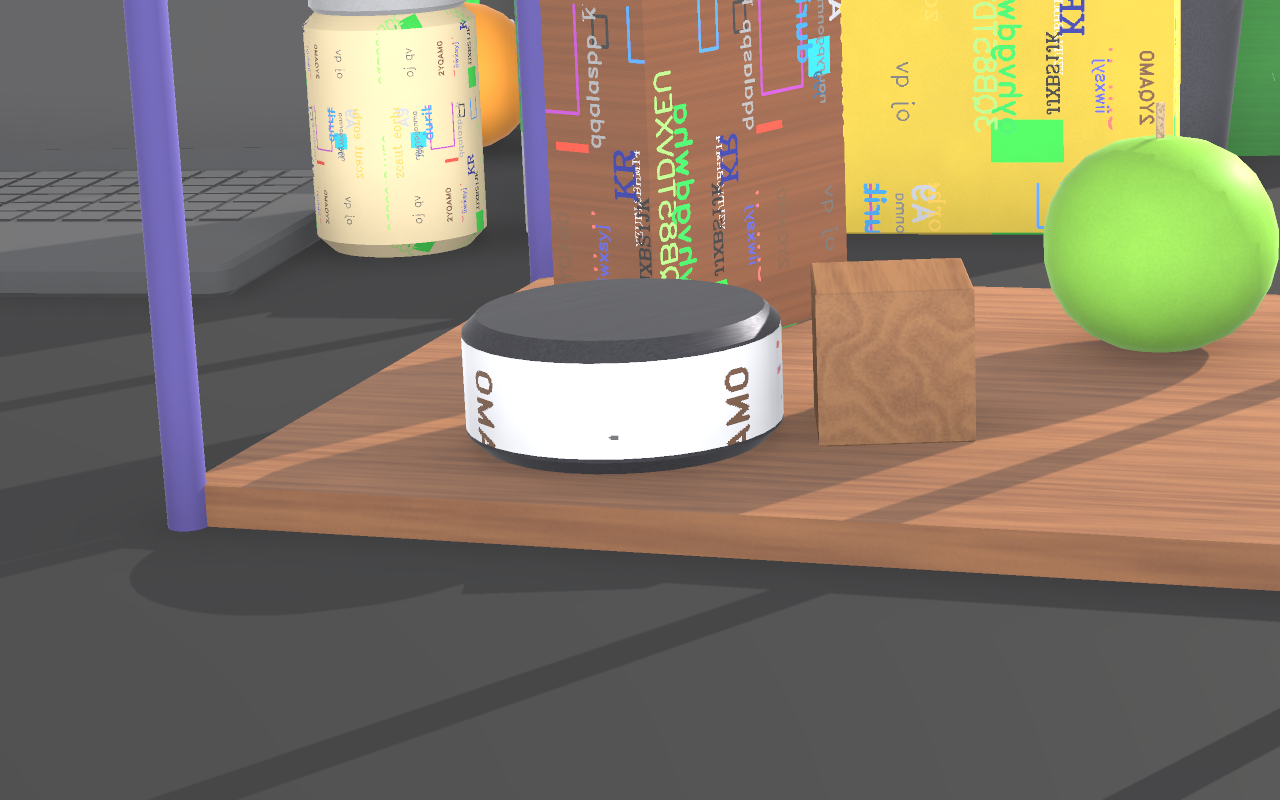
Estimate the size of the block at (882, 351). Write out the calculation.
Actual span ≈ 4.2 cm
Endpoints: (813, 354), (974, 349)
Span in pixels = sqrt((974 - 813)^2 + (354 - 349)^2) = 161 px
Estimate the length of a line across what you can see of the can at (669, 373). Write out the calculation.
Actual span ≈ 8.3 cm
Endpoints: (464, 383), (782, 369)
Span in pixels = sqrt((782 - 464)^2 + (383 - 369)^2) = 318 px
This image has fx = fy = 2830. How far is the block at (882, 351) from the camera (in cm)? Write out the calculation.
Depth = focal length * actual span / span in pixels = 2830 * 4.2 / 161 = 73.8 cm
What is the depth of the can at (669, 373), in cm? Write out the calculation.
Depth = focal length * actual span / span in pixels = 2830 * 8.3 / 318 = 73.9 cm
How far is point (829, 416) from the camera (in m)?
0.737
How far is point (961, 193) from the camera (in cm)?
106.6
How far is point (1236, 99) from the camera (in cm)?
121.1
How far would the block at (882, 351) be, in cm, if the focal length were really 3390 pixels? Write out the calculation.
Depth = focal length * actual span / span in pixels = 3390 * 4.2 / 161 = 88.4 cm
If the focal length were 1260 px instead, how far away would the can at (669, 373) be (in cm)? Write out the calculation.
Depth = focal length * actual span / span in pixels = 1260 * 8.3 / 318 = 32.9 cm
